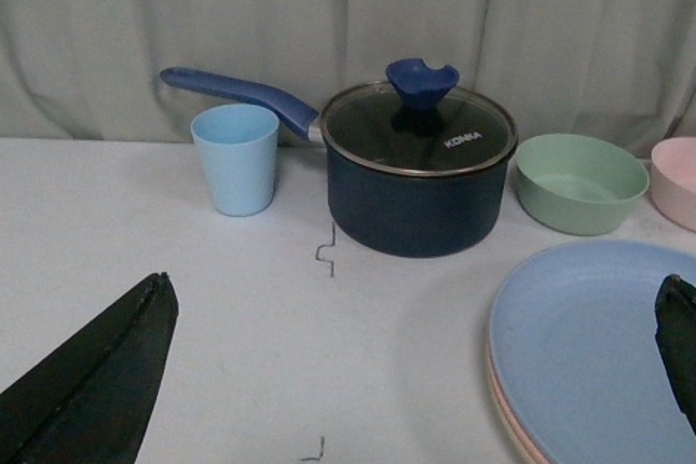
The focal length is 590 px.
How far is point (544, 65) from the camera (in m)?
0.564
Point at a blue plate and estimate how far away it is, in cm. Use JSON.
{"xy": [572, 324], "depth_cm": 42.2}
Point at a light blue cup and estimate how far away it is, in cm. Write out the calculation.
Position in the image: (243, 157)
Edges: (234, 104), (234, 215)
Size in pixels = 215 - 104 = 111 px
True size ≈ 10.2 cm
Depth = focal length · true size / size in pixels = 590 · 10.2 / 111 = 54.2 cm
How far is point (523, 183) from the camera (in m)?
0.546
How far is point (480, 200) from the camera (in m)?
0.479
